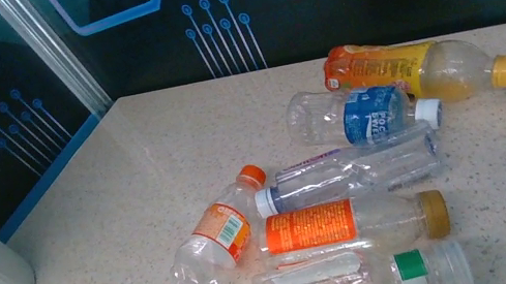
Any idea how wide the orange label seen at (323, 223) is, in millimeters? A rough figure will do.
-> 34 mm
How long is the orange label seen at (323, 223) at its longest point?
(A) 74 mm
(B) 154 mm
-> A
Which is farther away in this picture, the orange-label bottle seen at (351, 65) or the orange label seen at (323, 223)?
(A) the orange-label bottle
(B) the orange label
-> A
